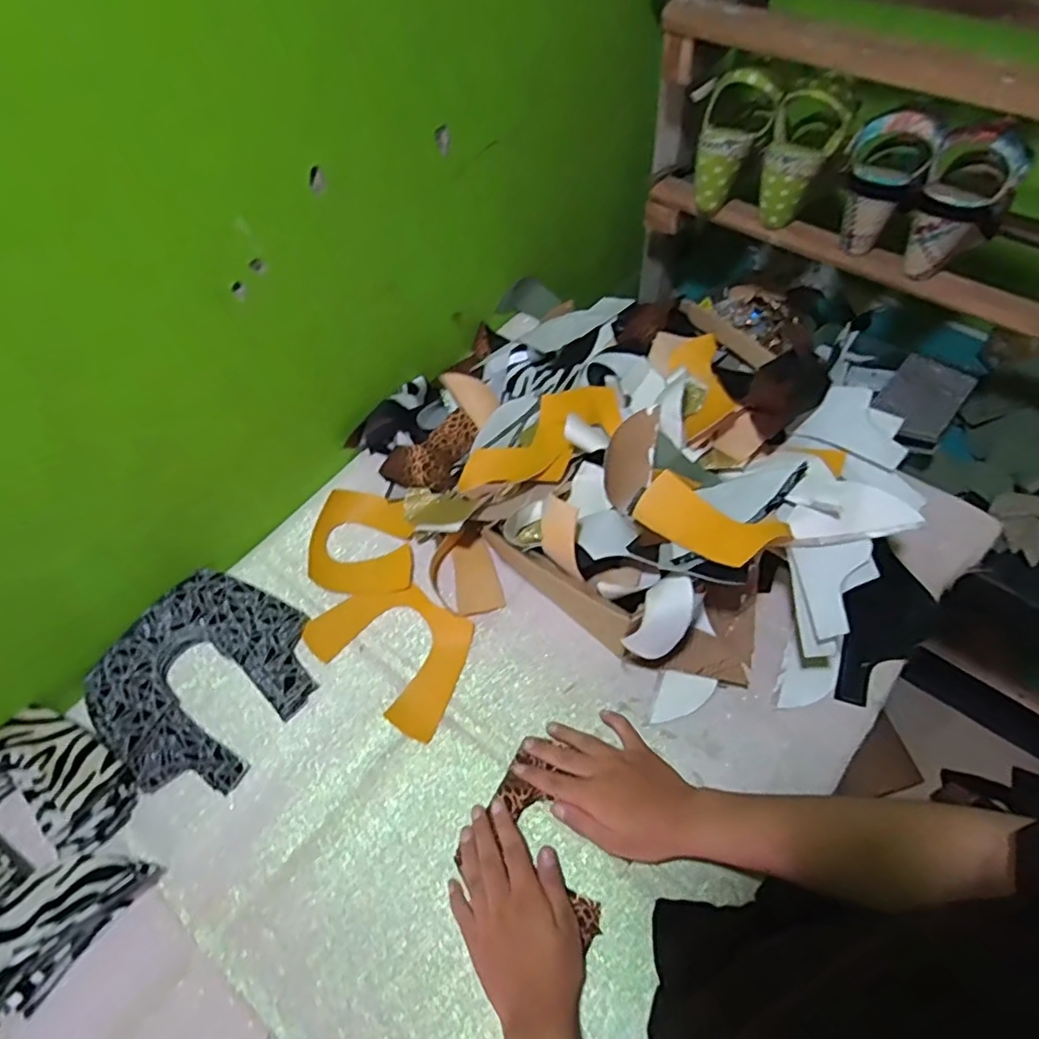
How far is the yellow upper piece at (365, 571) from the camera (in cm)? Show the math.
Opposite edges: (308, 550), (411, 550)
Physical size ≈ 11.4 cm
Size in pixels = 411 − 308 = 103 px
Focal length ≈ 620 px
Distance = focal length × physical size / size in pixels = 620 × 11.4 / 103 = 68.6 cm
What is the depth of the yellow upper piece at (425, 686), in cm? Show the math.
Opposite edges: (310, 620), (436, 731)
Physical size ≈ 16.7 cm
Size in pixels = √((436 − 310)² + (731 − 620)²) = 168 px
Distance = focal length × physical size / size in pixels = 620 × 16.7 / 168 = 61.6 cm
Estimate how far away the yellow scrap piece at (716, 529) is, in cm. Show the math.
Opposite edges: (649, 485), (785, 545)
Physical size ≈ 12.5 cm
Size in pixels = √((785 − 649)² + (545 − 485)²) = 149 px
Distance = focal length × physical size / size in pixels = 620 × 12.5 / 149 = 52.0 cm
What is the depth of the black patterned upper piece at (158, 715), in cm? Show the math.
Opposite edges: (295, 607), (141, 790)
Physical size ≈ 23.2 cm
Size in pixels = √((295 − 141)² + (790 − 607)²) = 239 px
Distance = focal length × physical size / size in pixels = 620 × 23.2 / 239 = 60.2 cm
